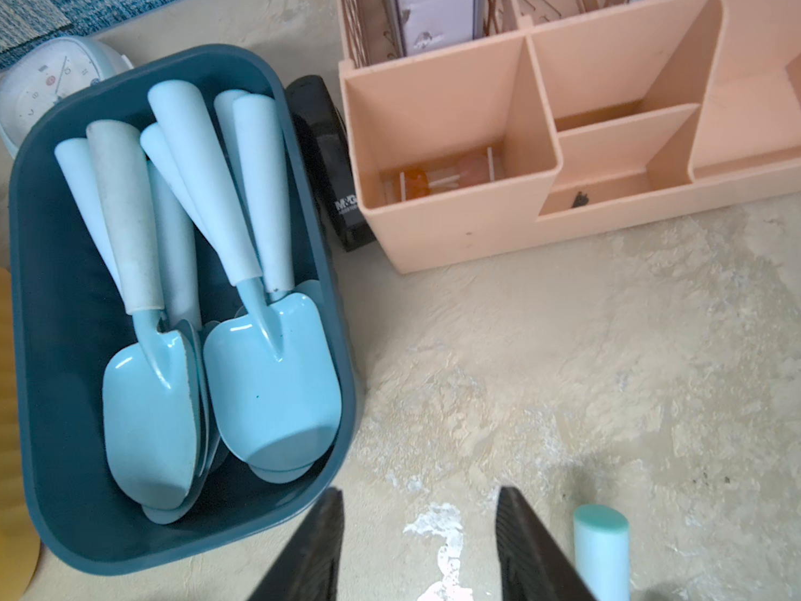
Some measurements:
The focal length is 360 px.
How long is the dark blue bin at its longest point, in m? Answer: 0.246 m
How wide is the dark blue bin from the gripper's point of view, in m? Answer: 0.170 m
